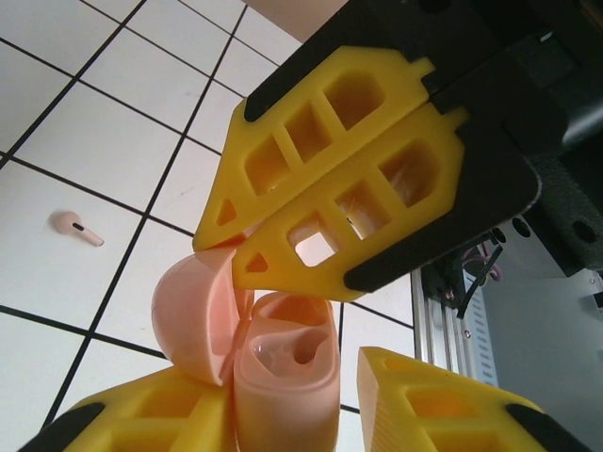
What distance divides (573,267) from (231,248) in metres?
0.09

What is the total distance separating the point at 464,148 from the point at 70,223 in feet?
0.90

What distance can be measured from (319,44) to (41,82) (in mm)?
322

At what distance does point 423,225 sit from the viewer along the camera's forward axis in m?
0.07

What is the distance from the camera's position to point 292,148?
0.08 meters

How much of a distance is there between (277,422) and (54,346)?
22.3 centimetres

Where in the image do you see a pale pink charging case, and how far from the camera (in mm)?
(283, 376), 70 mm

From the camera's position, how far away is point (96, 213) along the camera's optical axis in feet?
0.91

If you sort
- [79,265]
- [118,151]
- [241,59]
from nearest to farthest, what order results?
[79,265]
[118,151]
[241,59]

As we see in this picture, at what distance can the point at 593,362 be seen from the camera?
47.6 cm

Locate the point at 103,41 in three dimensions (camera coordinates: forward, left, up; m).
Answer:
(0.357, 0.190, 0.180)

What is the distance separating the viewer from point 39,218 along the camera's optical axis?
0.837 ft

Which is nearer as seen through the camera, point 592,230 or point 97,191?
point 592,230

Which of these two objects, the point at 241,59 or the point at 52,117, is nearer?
the point at 52,117

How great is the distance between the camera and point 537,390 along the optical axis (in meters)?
0.47

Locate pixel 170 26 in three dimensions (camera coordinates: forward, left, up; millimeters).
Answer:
(419, 147, 228)

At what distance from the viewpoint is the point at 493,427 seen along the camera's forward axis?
5.6 cm

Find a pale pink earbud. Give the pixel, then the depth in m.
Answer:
(77, 228), 0.254 m

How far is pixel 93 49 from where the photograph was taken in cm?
34.7
